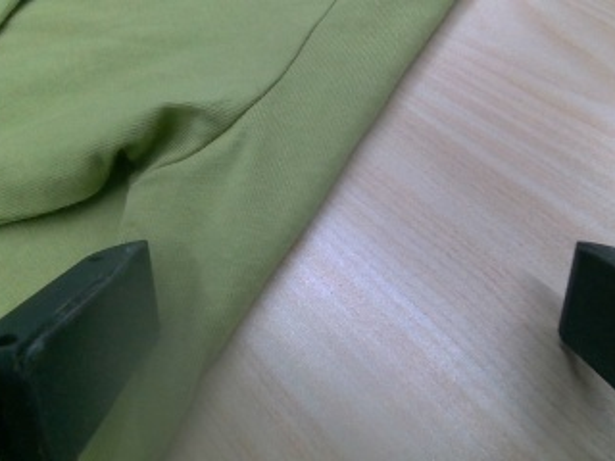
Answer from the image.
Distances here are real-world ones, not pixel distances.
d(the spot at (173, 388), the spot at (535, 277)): 8.6 centimeters
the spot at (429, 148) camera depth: 11.9 centimeters
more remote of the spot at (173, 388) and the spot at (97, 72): the spot at (97, 72)
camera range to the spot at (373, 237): 10.7 centimeters
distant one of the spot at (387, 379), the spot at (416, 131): the spot at (416, 131)
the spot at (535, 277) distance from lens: 10.0 centimeters
